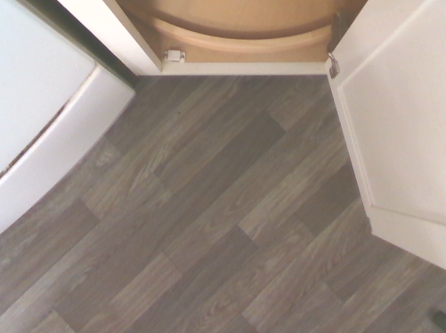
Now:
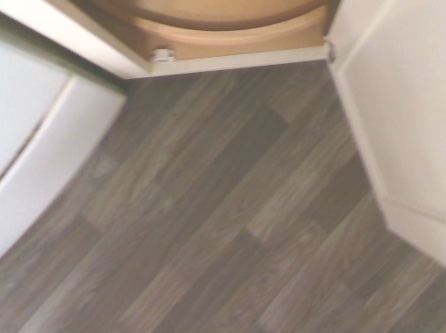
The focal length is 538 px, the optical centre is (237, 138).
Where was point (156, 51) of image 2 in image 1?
[169, 52]
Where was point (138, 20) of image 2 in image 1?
[156, 21]
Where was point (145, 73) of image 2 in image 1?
[157, 71]
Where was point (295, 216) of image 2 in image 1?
[284, 217]
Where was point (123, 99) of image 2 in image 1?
[133, 93]
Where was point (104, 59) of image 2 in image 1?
[125, 53]
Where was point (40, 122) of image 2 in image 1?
[64, 105]
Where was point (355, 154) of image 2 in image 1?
[345, 164]
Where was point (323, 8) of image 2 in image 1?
[329, 27]
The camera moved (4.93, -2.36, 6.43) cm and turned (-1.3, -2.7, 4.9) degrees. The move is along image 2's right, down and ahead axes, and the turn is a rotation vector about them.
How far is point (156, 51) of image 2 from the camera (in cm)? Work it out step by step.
Match in image 1: (169, 52)
Lens distortion: small
With the camera's turn undone = (169, 52) rotated by (1.3, 2.7, -4.9) degrees = (187, 45)
Parallax in x = 187 - 156 = 31 px
Pixels from centre = 187 - 237 = -50 px
Depth = (focal length * move right - pixels from centre * move ahead) / parallax = (538 * 4.93 - (-50) * 6.43) / 31 = (2652.34 - (-321.5)) / 31 = 2973.84 / 31 = 95.9 cm
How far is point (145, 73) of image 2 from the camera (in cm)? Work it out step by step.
Match in image 1: (157, 71)
Lens distortion: small
With the camera's turn undone = (157, 71) rotated by (1.3, 2.7, -4.9) degrees = (177, 65)
Parallax in x = 177 - 145 = 32 px
Pixels from centre = 177 - 237 = -60 px
Depth = (focal length * move right - pixels from centre * move ahead) / parallax = (538 * 4.93 - (-60) * 6.43) / 32 = (2652.34 - (-385.8)) / 32 = 3038.14 / 32 = 94.9 cm
